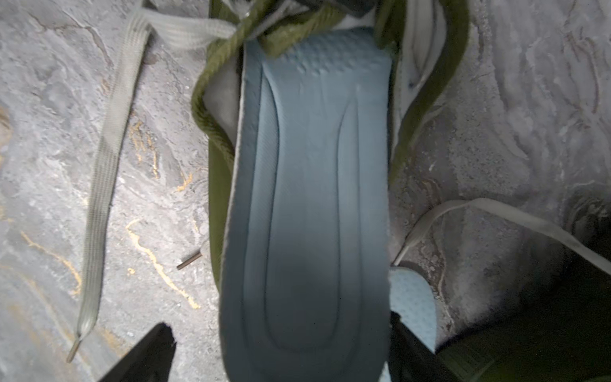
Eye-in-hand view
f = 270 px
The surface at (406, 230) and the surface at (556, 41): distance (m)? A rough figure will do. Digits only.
0.17

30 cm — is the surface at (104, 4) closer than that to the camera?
yes

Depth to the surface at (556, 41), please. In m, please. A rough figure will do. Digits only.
0.21

